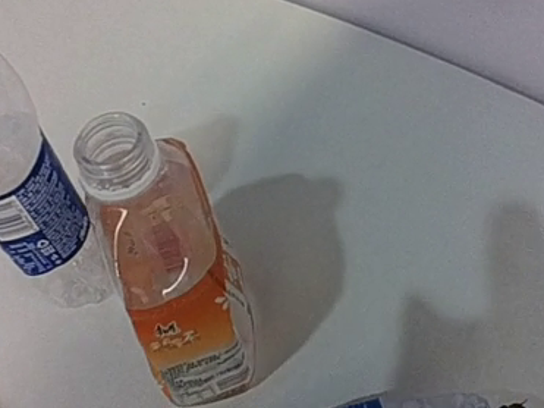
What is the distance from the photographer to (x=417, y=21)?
1.485ft

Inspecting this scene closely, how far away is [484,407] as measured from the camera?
28.3 cm

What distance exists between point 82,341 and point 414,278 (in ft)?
0.775

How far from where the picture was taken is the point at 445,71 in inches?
17.85

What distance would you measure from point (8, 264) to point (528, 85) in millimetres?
490

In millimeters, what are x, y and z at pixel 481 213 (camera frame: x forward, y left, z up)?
(363, -161, -8)

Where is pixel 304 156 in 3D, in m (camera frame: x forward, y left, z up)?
(0.404, -0.026, 0.039)

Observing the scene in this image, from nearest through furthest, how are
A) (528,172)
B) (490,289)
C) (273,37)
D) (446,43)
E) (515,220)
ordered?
(490,289) → (515,220) → (528,172) → (446,43) → (273,37)

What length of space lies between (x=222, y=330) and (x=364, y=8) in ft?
1.294

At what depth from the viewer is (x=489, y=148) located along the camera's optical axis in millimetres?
398

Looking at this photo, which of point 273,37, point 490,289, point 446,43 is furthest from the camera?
point 273,37

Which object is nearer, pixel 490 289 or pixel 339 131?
pixel 490 289

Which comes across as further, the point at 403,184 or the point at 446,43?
the point at 446,43

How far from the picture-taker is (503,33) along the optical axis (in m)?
0.404

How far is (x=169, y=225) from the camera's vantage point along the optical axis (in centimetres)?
18.4

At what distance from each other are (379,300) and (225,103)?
8.75 inches

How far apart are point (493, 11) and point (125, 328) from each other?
0.398 meters

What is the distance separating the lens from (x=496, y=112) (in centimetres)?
42.1

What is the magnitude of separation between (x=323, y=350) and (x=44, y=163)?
20.2cm

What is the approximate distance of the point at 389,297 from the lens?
0.332 m

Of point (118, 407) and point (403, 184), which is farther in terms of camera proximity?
point (403, 184)

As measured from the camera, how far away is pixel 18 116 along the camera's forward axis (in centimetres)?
21.0

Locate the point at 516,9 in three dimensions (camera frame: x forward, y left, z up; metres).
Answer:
(0.377, -0.211, 0.170)
